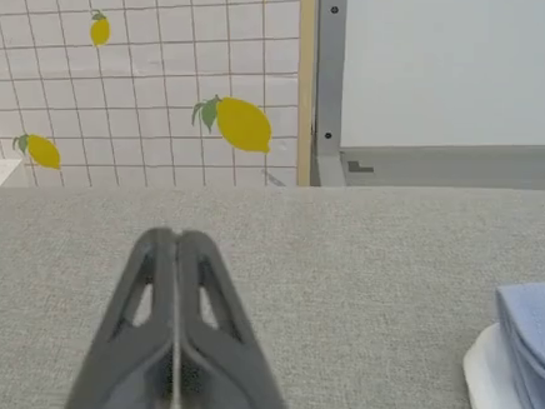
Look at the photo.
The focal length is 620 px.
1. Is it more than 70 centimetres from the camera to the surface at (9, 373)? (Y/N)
N.
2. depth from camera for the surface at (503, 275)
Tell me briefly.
The z-distance from the camera to the surface at (503, 275) is 37.6 centimetres.
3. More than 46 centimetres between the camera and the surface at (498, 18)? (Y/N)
Y.
